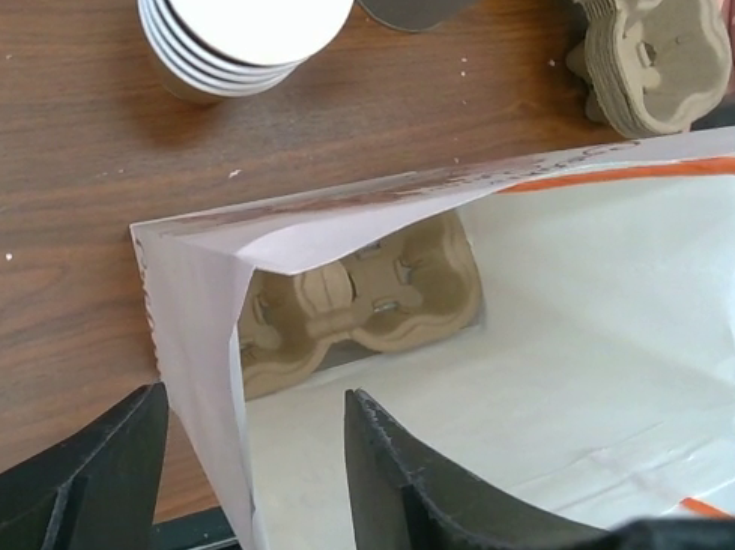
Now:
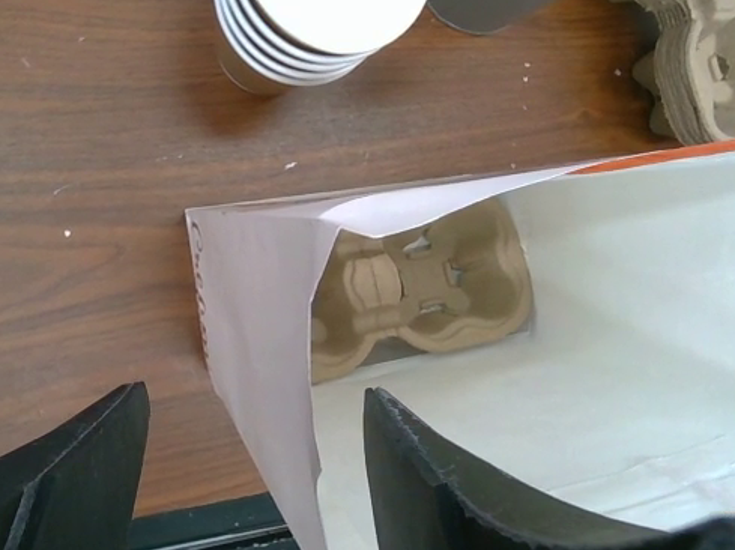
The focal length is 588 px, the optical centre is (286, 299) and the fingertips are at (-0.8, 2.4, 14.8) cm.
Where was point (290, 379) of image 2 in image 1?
[226, 402]
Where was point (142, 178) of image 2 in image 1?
[83, 195]
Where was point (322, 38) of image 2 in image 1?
[250, 51]
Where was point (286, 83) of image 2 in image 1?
[221, 94]
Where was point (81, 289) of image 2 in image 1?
[28, 312]
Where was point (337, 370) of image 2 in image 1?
[292, 377]
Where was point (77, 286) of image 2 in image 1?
[23, 310]
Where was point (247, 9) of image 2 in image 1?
[173, 27]
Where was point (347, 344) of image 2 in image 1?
[302, 350]
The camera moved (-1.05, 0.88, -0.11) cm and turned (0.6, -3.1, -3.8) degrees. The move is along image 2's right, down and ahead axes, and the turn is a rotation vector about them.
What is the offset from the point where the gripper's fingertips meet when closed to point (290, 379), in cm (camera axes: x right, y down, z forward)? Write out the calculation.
Match in image 1: (226, 402)
Lens distortion: small
Corrected for the turn = (226, 402) rotated by (-0.6, 3.1, 3.8) degrees = (251, 405)
Disparity in x = 251 - 290 = -39 px
Pixels from centre = 251 - 286 = -35 px
Depth = (focal length * move right - pixels from centre * move ahead) / disparity = (588 * (-1.05) - (-35) * (-0.11)) / (-39) = (-617.4 - 3.85) / (-39) = -621.25 / (-39) = 15.9 cm
Right of the camera = (x - centre x) * depth / focal length = (290 - 286) * 15.9 / 588 = 0.1 cm
Down from the camera = (y - centre y) * depth / focal length = (379 - 299) * 15.9 / 588 = 2.2 cm
From the fingertips = (right, down, depth) - fingertips = (0.1, 2.2, 15.9) - (-0.8, 2.4, 14.8) = (0.9, -0.2, 1.1) cm
Between the fingers? maybe
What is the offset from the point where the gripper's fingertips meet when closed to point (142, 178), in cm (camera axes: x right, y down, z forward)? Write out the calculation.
Match in image 1: (83, 195)
Lens distortion: small
Corrected for the turn = (83, 195) rotated by (-0.6, 3.1, 3.8) degrees = (125, 191)
Disparity in x = 125 - 142 = -17 px
Pixels from centre = 125 - 286 = -161 px
Depth = (focal length * move right - pixels from centre * move ahead) / disparity = (588 * (-1.05) - (-161) * (-0.11)) / (-17) = (-617.4 - 17.71) / (-17) = -635.11 / (-17) = 37.4 cm
Right of the camera = (x - centre x) * depth / focal length = (142 - 286) * 37.4 / 588 = -9.2 cm
Down from the camera = (y - centre y) * depth / focal length = (178 - 299) * 37.4 / 588 = -7.7 cm
From the fingertips = (right, down, depth) - fingertips = (-9.2, -7.7, 37.4) - (-0.8, 2.4, 14.8) = (-8.4, -10.1, 22.6) cm
Between the fingers? no
